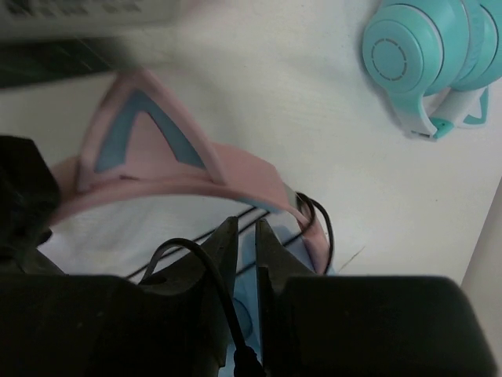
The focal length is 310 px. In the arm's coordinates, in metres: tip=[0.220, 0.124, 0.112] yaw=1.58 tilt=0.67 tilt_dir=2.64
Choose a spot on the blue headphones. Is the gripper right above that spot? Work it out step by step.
Blue headphones: at (426, 46)
Where the gripper would land: (203, 174)
Error right in the picture ≈ 0.144 m
Error up in the picture ≈ 0.092 m
Picture right, in the arm's axes = (cos(yaw), sin(yaw)) = (cos(1.58), sin(1.58)) = (-0.009, 1.000)
Picture up, in the arm's axes = (-sin(yaw), cos(yaw)) = (-1.000, -0.009)
Move = error right · picture right + error up · picture up = 0.144 · (-0.009, 1.000) + 0.092 · (-1.000, -0.009) = (-0.093, 0.143) m
Goal = tip + move = (0.220, 0.124) + (-0.093, 0.143) = (0.127, 0.267) m
Length of the move = √((-0.093)² + 0.143²) = 0.171 m
Lined up (within 0.02 m)? 0.171 ≥ 0.02, so no
